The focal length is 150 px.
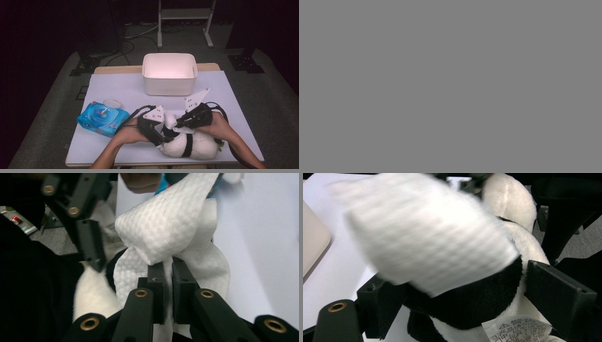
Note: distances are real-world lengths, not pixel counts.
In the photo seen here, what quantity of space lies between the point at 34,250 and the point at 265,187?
0.521 m

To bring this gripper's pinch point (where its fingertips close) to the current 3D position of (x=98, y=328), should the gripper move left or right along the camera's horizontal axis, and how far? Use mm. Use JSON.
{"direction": "left", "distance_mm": 26}

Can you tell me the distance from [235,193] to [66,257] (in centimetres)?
52.9

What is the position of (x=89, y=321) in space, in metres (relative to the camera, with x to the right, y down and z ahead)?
(-0.022, 0.024, 0.056)

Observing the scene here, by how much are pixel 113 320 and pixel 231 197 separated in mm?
371

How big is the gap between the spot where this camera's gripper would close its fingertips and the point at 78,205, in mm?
77

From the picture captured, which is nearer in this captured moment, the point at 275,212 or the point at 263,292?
the point at 263,292

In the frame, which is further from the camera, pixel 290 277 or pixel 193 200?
pixel 290 277

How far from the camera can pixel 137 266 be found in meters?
0.105

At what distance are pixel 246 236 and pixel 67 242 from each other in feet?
4.002

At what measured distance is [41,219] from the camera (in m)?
1.169

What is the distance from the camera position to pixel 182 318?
78 mm

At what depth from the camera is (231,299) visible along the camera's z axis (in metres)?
0.230

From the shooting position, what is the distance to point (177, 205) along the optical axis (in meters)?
0.081

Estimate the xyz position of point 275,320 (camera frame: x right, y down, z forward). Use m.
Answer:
(0.045, 0.023, 0.055)

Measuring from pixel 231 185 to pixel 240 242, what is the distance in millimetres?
158

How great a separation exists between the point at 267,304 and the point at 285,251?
4.20 inches

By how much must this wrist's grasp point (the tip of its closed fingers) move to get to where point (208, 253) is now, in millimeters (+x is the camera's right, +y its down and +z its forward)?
(35, -9, 0)

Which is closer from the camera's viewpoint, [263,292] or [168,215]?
[168,215]

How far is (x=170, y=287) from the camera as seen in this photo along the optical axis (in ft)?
0.305

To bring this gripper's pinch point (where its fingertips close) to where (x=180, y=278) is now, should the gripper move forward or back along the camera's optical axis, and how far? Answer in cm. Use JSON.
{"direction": "back", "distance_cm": 3.5}

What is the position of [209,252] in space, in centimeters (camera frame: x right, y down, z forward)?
(4.5, -0.4, 11.3)

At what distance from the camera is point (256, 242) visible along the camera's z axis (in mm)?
274

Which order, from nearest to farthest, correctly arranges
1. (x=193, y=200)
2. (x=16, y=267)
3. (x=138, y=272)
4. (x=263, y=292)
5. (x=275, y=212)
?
(x=193, y=200) → (x=138, y=272) → (x=263, y=292) → (x=16, y=267) → (x=275, y=212)

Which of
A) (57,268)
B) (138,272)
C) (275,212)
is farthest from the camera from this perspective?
(57,268)

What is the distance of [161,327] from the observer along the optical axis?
85 mm

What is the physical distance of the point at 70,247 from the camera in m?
1.163
